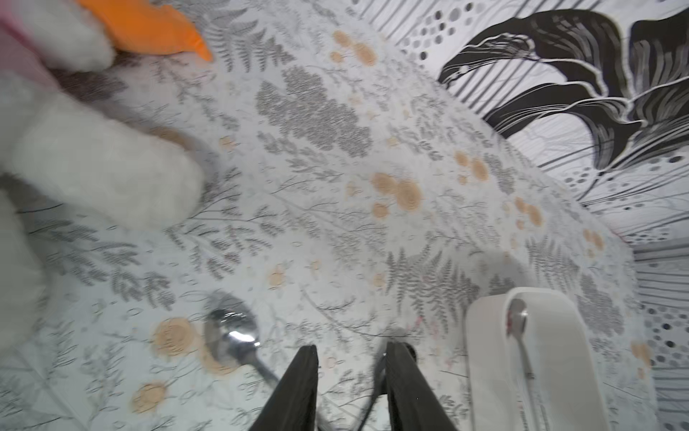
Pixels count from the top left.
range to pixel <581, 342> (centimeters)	31.2
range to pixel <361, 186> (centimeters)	30.8
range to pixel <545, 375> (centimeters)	34.0
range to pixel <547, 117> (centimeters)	43.4
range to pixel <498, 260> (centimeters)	37.8
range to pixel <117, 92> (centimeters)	22.3
